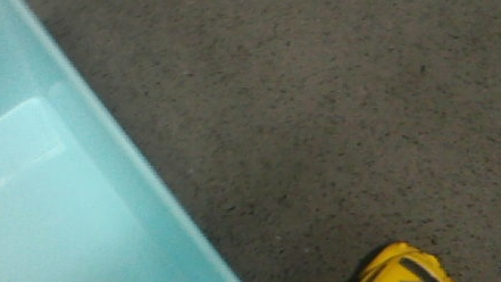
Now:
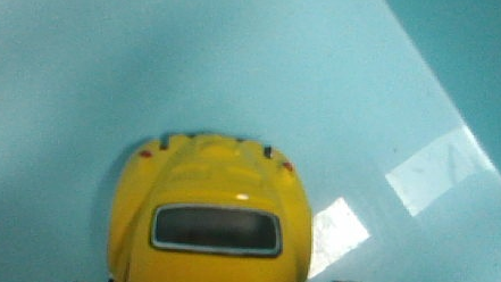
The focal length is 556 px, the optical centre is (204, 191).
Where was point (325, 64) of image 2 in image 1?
[118, 251]
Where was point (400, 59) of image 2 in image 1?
[151, 247]
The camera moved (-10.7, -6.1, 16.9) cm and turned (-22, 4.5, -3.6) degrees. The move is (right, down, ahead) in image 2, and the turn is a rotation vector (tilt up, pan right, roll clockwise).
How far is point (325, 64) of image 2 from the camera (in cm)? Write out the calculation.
Same point in image 1: (118, 251)
Lens distortion: small
Without the rotation = (118, 251) rotated by (22, -4.5, 3.6) degrees = (71, 25)
Disparity in x = 71 - 325 = -254 px
Pixels from centre = 71 - 204 = -133 px
Depth = (focal length * move right - pixels from centre * move ahead) / disparity = (556 * (-10.7) - (-133) * 16.9) / (-254) = (-5949.2 - (-2247.7)) / (-254) = -3701.5 / (-254) = 14.6 cm
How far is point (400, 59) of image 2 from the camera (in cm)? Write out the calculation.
Same point in image 1: (151, 247)
Lens distortion: small
Without the rotation = (151, 247) rotated by (22, -4.5, 3.6) degrees = (107, 23)
Disparity in x = 107 - 400 = -293 px
Pixels from centre = 107 - 204 = -97 px
Depth = (focal length * move right - pixels from centre * move ahead) / disparity = (556 * (-10.7) - (-97) * 16.9) / (-293) = (-5949.2 - (-1639.3)) / (-293) = -4309.9 / (-293) = 14.7 cm
